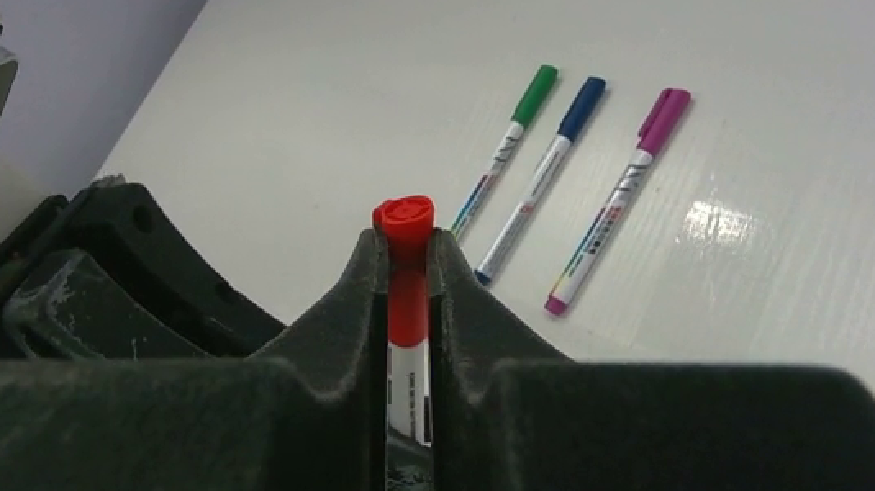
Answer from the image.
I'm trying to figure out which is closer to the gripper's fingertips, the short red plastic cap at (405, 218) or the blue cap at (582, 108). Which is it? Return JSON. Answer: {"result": "short red plastic cap"}
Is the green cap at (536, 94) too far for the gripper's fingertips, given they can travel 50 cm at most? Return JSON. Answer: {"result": false}
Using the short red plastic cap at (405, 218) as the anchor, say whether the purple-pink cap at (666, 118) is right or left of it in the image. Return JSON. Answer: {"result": "right"}
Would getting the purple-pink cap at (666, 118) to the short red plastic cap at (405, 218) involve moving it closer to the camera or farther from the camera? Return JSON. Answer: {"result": "closer"}
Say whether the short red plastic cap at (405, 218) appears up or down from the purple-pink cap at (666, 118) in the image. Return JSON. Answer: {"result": "down"}
